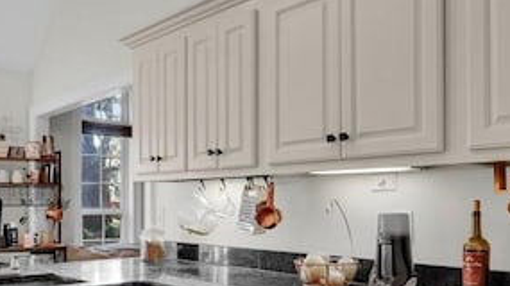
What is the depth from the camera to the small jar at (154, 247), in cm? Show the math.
Edges: (152, 228), (152, 263)
True size across the line of sight: about 21.4 cm
Apparent size = 263 - 228 = 35 px
Focal length: about 550 px
Distance from the camera = focal length * true size / apparent size = 550 * 21.4 / 35 = 336.3 cm
